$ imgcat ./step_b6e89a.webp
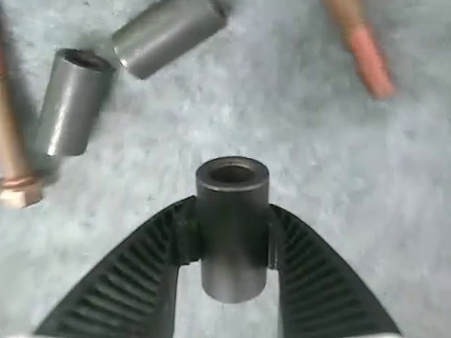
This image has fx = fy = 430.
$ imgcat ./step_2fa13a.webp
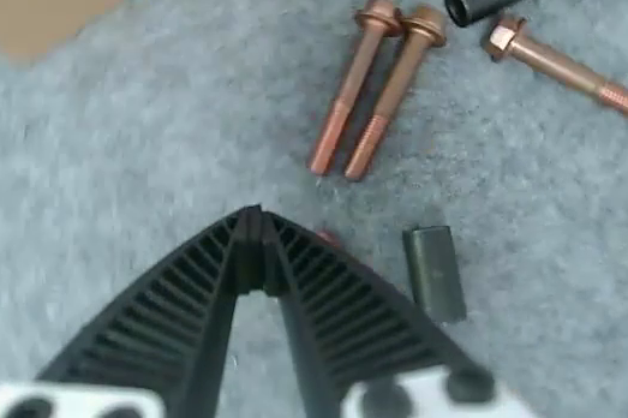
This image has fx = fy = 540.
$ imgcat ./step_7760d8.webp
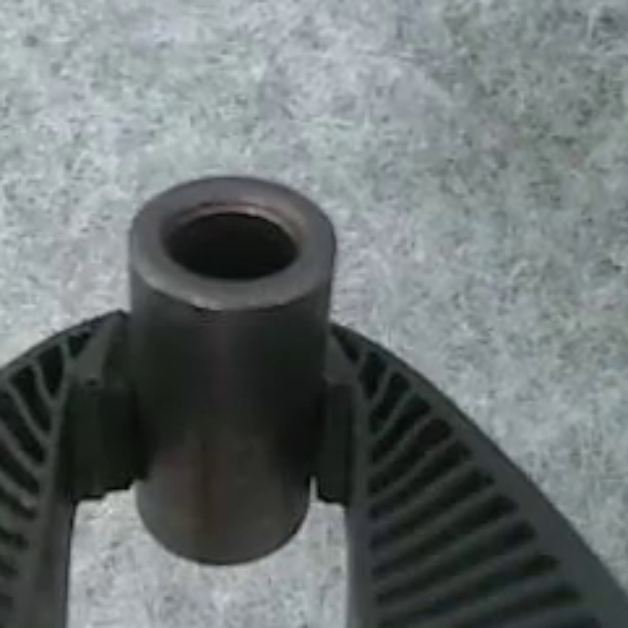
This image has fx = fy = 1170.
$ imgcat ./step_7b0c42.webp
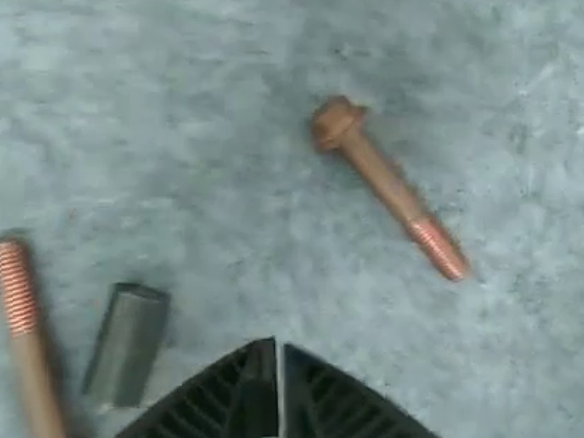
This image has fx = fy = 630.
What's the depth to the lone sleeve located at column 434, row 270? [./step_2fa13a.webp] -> The lone sleeve located at column 434, row 270 appears at a camera distance of 7.8 inches.
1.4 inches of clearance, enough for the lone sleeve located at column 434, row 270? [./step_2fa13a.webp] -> Yes
